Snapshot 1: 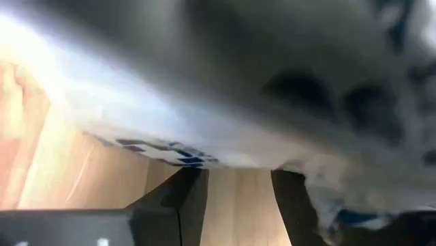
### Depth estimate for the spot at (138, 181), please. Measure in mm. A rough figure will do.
103 mm

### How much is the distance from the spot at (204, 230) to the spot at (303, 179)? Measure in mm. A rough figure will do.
62 mm

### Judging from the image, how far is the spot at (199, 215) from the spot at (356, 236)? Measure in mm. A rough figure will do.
51 mm

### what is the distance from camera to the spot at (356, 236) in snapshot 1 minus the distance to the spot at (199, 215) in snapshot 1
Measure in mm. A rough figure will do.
-33 mm

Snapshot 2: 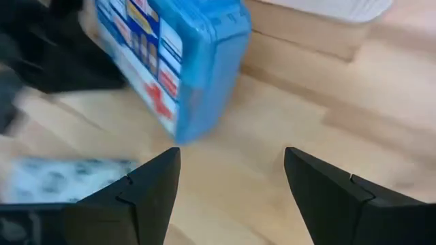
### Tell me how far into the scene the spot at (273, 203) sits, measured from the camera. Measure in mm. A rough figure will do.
202 mm

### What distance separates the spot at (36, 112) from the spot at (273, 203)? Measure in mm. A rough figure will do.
348 mm

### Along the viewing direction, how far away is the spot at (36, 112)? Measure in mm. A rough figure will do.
319 mm

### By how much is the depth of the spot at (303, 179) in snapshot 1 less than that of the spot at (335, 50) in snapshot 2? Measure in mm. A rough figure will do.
123 mm

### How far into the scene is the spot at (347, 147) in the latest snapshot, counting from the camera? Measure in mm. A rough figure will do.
188 mm

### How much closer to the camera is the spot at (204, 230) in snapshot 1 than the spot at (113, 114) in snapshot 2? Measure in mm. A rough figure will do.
161 mm

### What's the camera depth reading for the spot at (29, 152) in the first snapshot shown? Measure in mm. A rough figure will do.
87 mm

